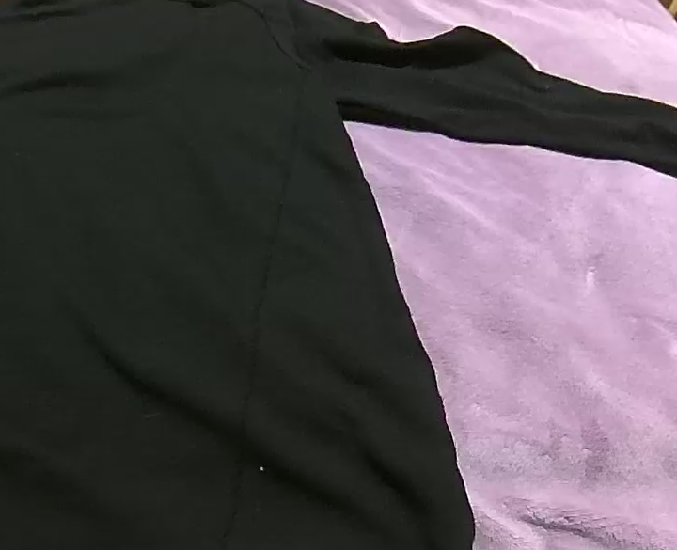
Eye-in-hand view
**Question:** Need the farther of pixel (116, 327) and pixel (482, 126) from the camera.
**Answer:** Pixel (482, 126).

**Question:** How far is pixel (1, 48) to pixel (366, 175)? Measure in centimeters.
**Answer:** About 31.8 centimeters.

**Question:** Distance from pixel (501, 439) to pixel (345, 512)? Measure in centimeters.
**Answer:** About 7.7 centimeters.

